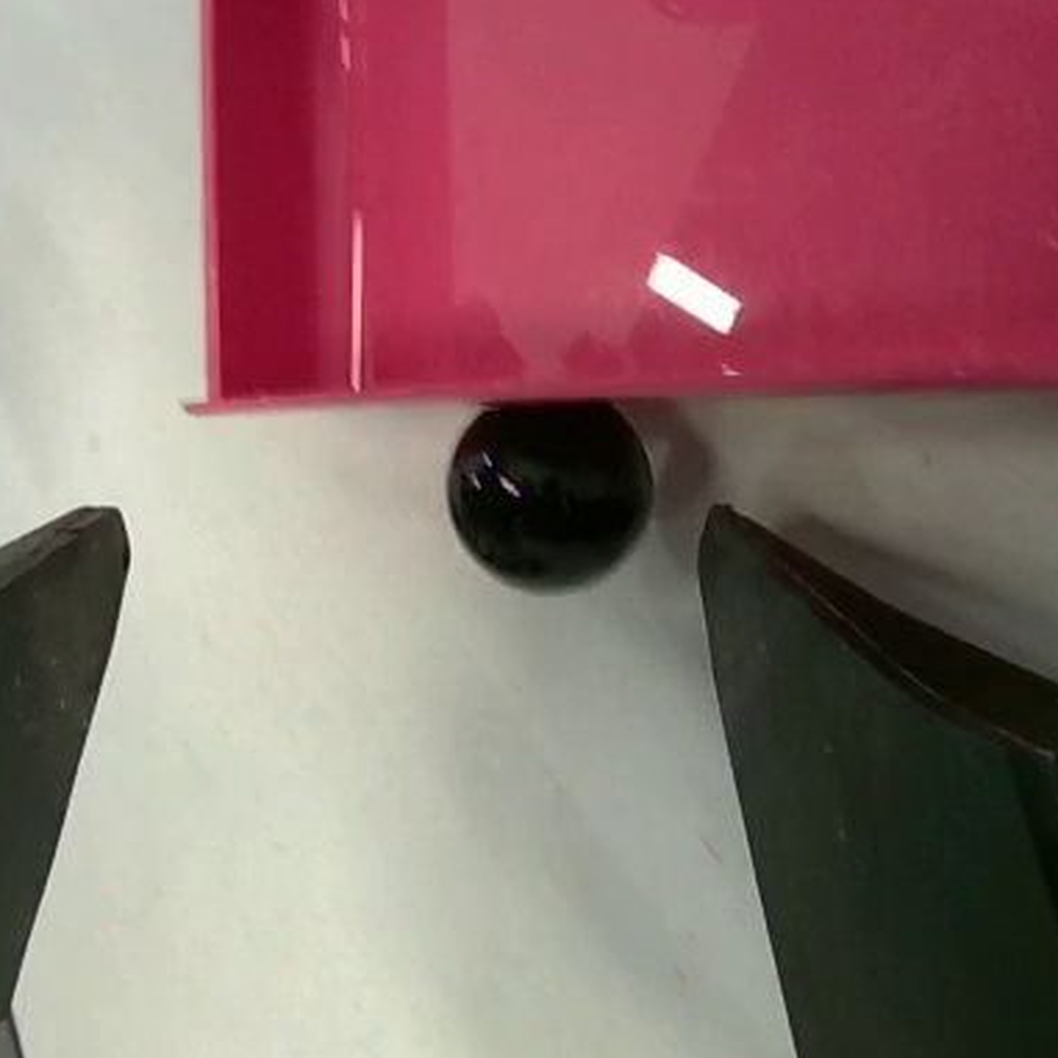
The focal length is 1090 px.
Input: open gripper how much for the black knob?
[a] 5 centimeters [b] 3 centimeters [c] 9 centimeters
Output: b
